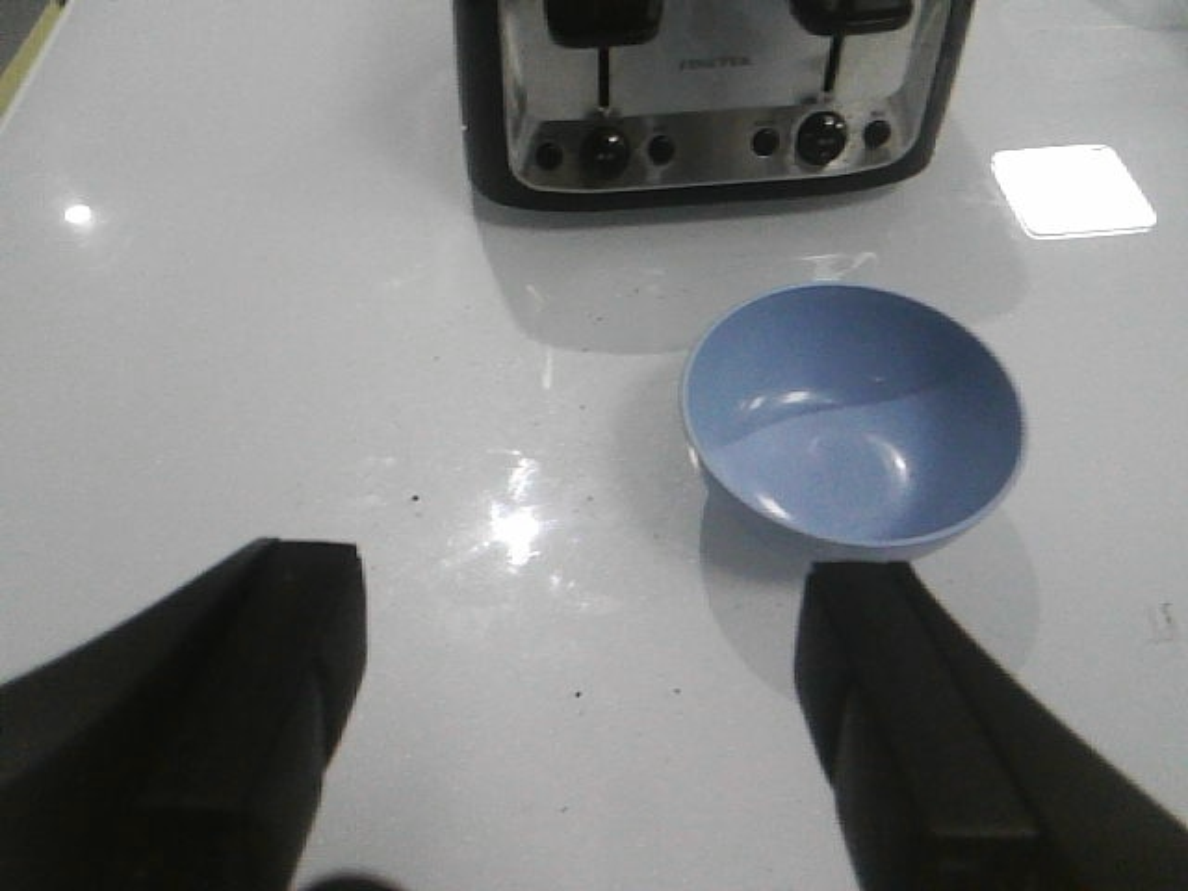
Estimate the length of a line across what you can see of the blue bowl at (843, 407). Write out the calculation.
Physical size ≈ 13.3 cm
Edge pixels: (703, 339), (1004, 493)
Size in the image = √((1004 - 703)² + (493 - 339)²) = 338 px
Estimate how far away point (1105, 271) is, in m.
0.48
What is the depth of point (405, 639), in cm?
36.7
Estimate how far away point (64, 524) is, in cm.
40.6
